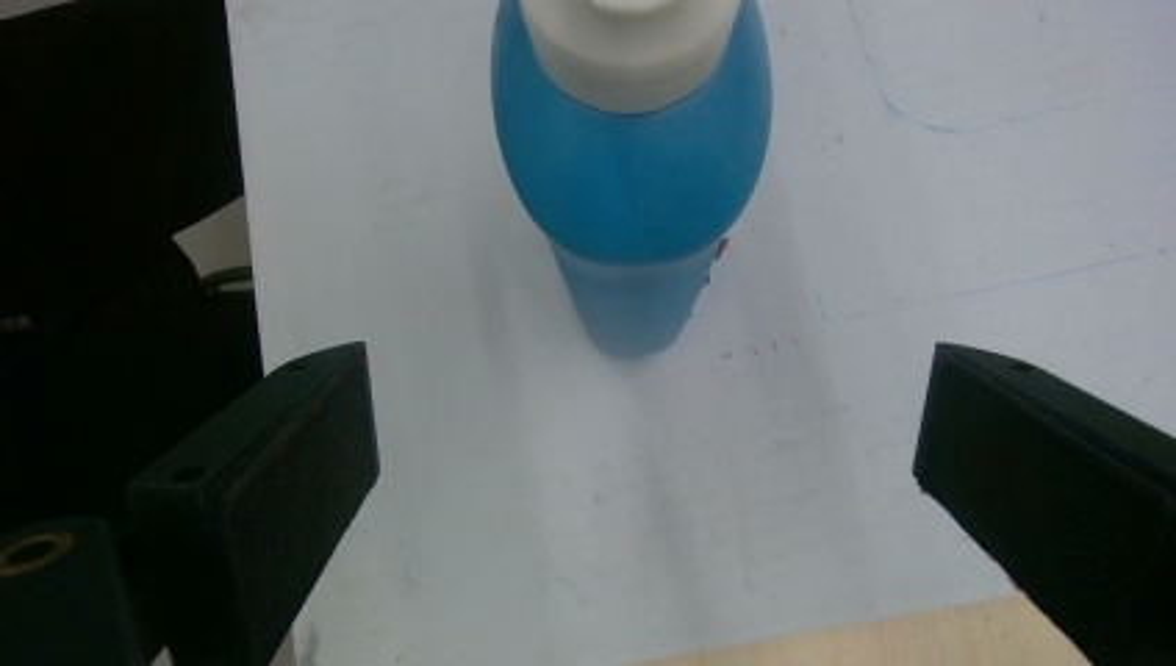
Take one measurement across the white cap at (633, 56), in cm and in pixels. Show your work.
Actual span ~ 2.7 cm
Edge pixels: (539, 56), (719, 56)
Span in the image = 719 - 539 = 180 px
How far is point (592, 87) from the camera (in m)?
0.090
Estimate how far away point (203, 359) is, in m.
0.422
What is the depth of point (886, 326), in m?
0.261
